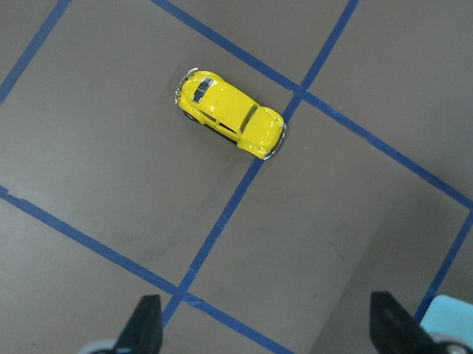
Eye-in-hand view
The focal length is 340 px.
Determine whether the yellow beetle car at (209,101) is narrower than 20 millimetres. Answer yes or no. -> no
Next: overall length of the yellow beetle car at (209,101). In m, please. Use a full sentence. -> Measured end to end, the yellow beetle car at (209,101) is approximately 0.116 metres.
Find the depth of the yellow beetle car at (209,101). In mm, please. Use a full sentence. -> Measured from the camera, the yellow beetle car at (209,101) is 312 millimetres away.
